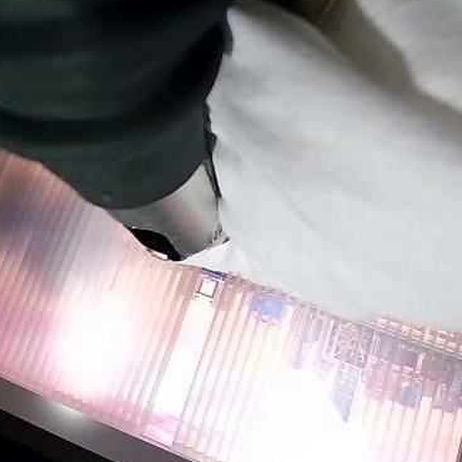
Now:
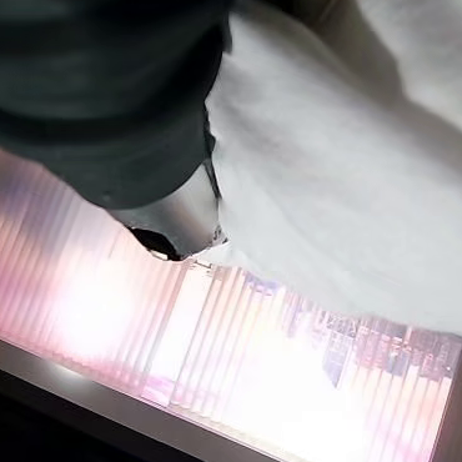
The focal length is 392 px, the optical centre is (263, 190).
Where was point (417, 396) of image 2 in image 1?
[431, 430]
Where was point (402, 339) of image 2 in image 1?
[413, 368]
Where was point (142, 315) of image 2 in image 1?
[145, 349]
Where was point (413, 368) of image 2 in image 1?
[426, 400]
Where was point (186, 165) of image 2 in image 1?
on the gripper
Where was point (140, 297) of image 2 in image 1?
[142, 331]
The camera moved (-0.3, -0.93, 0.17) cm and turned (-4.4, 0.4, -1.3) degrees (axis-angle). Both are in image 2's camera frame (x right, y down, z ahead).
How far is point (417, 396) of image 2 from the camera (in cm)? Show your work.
Match in image 1: (431, 430)
Lens distortion: small
Without the rotation = (431, 430) rotated by (4.4, -0.4, 1.3) degrees = (416, 393)
Parallax in y = 393 − 396 = -3 px, too small to triangulate
Estimated depth ≈ 127.5 cm
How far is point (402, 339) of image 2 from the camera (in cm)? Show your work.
Match in image 1: (413, 368)
Lens distortion: small
Without the rotation = (413, 368) rotated by (4.4, -0.4, 1.3) degrees = (402, 336)
Parallax in y = 336 − 339 = -3 px, too small to triangulate
Estimated depth ≈ 131.3 cm
